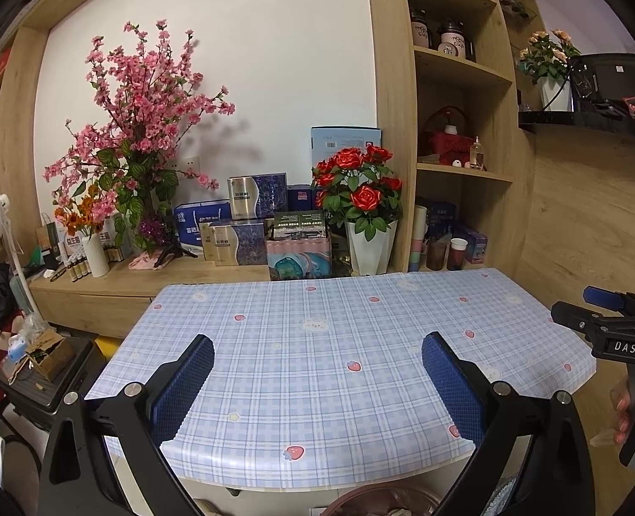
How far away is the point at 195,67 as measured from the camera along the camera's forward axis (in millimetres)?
812

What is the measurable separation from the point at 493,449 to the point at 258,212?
943 millimetres

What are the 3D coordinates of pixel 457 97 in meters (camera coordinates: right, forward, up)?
(0.622, 0.863, 0.714)

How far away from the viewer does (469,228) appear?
993 millimetres

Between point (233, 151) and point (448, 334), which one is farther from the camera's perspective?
point (233, 151)

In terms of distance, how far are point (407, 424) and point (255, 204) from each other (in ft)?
2.705

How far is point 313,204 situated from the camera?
97.7 cm

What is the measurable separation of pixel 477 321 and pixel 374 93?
0.935 m

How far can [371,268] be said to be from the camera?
834mm

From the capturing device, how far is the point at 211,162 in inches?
39.19

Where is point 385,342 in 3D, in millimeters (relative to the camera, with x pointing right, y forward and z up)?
(145, 519, -180)

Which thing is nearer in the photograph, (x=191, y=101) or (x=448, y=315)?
(x=448, y=315)

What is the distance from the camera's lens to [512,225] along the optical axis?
29.75 inches

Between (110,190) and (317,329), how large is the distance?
30.10 inches

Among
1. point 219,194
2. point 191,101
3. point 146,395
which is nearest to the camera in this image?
point 146,395

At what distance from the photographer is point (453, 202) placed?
1.062 m

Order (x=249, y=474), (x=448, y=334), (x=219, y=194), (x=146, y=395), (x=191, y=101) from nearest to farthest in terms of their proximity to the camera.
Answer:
(x=146, y=395), (x=249, y=474), (x=448, y=334), (x=191, y=101), (x=219, y=194)

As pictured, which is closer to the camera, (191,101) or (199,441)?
(199,441)

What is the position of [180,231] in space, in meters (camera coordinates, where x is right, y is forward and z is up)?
(-0.594, 1.007, 0.115)

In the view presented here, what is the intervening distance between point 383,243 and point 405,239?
0.072 meters

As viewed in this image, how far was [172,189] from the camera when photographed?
999 mm

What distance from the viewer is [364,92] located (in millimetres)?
906

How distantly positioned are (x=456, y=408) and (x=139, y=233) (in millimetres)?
1191
